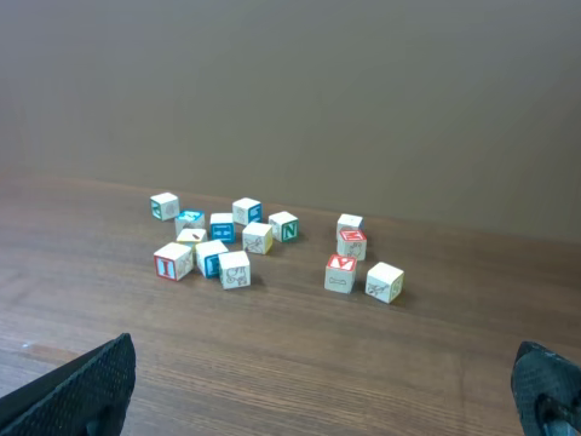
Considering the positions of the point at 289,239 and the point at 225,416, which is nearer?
the point at 225,416

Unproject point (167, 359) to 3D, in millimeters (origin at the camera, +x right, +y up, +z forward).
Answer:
(-107, -123, 353)

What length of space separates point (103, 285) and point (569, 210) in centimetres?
62.2

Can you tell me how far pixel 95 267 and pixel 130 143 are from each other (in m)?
0.28

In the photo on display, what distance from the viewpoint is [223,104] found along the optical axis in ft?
2.03

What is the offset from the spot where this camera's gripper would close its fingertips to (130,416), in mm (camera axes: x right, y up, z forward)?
(-126, -113, 207)

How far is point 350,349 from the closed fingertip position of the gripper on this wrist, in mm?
287

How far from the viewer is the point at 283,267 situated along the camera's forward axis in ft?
1.61

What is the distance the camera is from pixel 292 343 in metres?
0.37

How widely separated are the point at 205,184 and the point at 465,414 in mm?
529

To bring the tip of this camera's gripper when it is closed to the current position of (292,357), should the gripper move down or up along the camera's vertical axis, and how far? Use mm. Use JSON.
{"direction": "down", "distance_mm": 91}

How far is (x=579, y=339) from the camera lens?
37.2cm

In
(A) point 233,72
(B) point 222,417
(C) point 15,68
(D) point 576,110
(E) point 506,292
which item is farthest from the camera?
(C) point 15,68

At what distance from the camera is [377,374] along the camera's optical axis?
33.6 centimetres

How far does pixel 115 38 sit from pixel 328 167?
38.2 cm

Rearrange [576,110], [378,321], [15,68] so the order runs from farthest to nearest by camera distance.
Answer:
[15,68] → [576,110] → [378,321]

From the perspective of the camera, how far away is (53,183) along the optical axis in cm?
71.9

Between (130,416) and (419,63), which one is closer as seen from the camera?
(130,416)

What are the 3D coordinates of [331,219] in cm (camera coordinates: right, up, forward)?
(6.4, -0.3, 61.0)

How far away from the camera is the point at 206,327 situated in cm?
39.1

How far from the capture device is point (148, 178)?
2.355 ft

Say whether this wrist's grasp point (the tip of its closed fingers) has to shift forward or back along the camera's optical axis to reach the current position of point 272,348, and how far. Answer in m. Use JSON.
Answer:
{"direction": "forward", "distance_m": 0.271}

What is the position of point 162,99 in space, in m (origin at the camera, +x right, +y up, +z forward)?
(-0.202, 0.189, 0.644)

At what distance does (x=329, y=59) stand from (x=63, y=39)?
0.43m

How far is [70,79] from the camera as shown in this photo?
0.68m

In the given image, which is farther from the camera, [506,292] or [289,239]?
[289,239]

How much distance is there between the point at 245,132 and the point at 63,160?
1.202 ft
